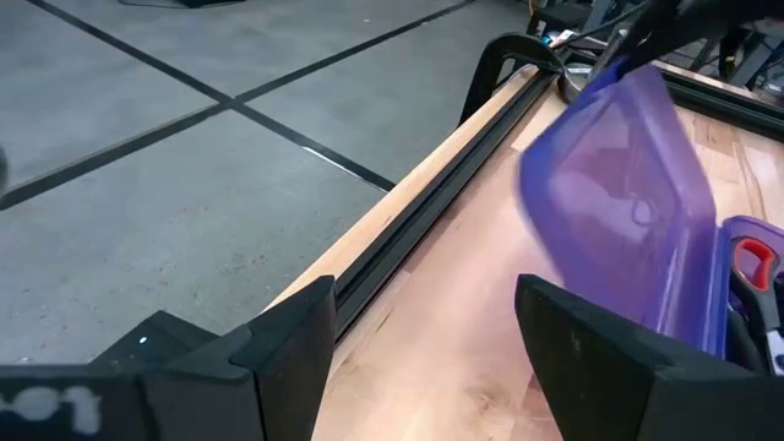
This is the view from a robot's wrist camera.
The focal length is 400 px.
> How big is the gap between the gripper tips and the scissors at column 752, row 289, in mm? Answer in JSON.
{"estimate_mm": 261}
